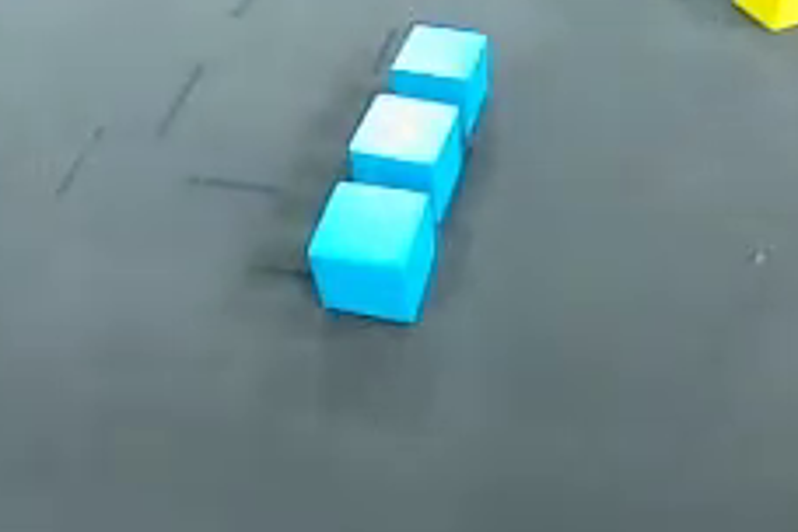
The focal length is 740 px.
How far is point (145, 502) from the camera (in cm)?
20.1
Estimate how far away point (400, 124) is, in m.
0.241
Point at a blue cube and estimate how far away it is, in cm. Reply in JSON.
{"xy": [369, 243], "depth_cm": 21.4}
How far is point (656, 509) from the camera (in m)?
0.202
